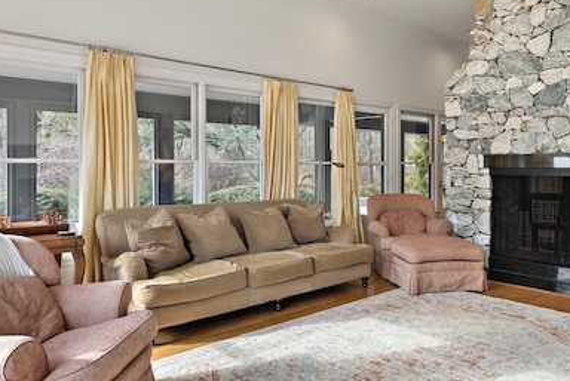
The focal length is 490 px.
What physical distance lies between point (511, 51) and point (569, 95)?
888mm

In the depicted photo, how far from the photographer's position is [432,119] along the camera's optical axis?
7.51 metres

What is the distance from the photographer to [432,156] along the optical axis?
24.7ft

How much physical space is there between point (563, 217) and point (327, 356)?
137 inches

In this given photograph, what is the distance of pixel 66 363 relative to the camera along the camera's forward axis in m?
2.06

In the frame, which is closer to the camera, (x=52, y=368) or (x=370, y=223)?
(x=52, y=368)

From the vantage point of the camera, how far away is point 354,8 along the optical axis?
21.0 feet

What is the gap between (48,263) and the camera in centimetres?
290

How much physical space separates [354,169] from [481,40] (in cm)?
222

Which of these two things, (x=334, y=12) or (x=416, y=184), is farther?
(x=416, y=184)

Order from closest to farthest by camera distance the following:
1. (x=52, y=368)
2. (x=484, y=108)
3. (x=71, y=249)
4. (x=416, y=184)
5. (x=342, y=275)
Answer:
1. (x=52, y=368)
2. (x=71, y=249)
3. (x=342, y=275)
4. (x=484, y=108)
5. (x=416, y=184)

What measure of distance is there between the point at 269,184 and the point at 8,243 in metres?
3.00

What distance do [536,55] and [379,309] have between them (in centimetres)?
336

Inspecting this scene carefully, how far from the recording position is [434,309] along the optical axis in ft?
13.3

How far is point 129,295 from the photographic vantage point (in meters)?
2.78

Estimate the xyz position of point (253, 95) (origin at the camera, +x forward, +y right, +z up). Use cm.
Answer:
(557, -33, 106)

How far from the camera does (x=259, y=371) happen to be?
2.91m

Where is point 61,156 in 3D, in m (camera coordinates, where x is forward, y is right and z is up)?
(4.43, -1.86, 0.28)

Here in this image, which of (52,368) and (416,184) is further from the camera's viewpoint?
(416,184)

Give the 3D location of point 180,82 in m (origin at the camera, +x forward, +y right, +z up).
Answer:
(5.00, -1.00, 1.06)

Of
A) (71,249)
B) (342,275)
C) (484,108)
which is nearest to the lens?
(71,249)

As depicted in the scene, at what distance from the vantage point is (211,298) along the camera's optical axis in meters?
3.74

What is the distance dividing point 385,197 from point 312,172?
0.99 m
